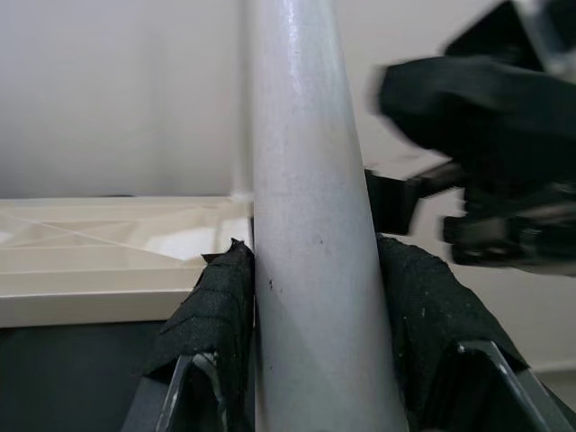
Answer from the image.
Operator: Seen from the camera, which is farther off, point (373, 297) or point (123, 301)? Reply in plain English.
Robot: It would be point (123, 301).
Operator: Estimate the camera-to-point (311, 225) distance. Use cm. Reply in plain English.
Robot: The camera is 8.7 centimeters from point (311, 225).
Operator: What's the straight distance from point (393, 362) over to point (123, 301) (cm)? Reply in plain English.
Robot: That's roughly 38.0 centimeters.
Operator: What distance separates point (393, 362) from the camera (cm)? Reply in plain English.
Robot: 8.0 centimeters.
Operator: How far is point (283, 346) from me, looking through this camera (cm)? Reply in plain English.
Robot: Estimated at 8.0 centimeters.
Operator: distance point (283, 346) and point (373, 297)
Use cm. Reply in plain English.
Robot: About 2.3 centimeters apart.
